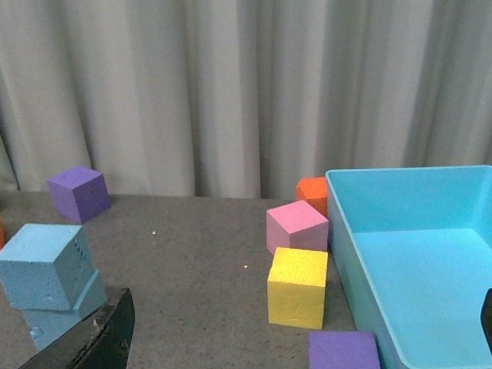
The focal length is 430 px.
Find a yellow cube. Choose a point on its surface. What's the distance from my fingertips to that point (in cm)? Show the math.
Where the fingertips would meet: pixel (298, 300), depth ≈ 10.0 cm
Yellow cube: pixel (296, 284), depth ≈ 42.7 cm
Ahead = object depth − fingertip depth = 42.7 − 10.0 = 32.7 cm
Right of the fingertips ≈ 2.4 cm
Down from the fingertips ≈ 5.7 cm
Total distance = √(ahead² + right² + down²) = √(32.7² + 2.4² + 5.7²) = 33.3 cm
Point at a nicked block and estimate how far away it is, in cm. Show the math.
Location: (80, 197)
Edge pixels: (54, 205), (105, 183)
Apparent span = √((105 − 54)² + (205 − 183)²) = 56 px
Real span ≈ 8.4 cm
Depth = focal length × real span / apparent span = 430 × 8.4 / 56 = 64.5 cm
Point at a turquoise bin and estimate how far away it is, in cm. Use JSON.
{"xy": [426, 237], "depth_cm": 59.9}
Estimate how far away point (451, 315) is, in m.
0.47
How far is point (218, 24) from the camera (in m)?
0.58
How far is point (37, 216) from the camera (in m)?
0.66
